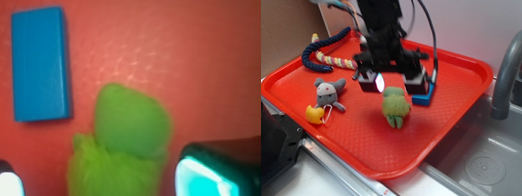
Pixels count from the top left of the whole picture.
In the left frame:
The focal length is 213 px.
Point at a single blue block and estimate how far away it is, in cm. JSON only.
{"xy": [40, 63], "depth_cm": 11.0}
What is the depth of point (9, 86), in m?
0.122
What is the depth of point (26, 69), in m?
0.110
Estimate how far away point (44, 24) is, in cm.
11.2
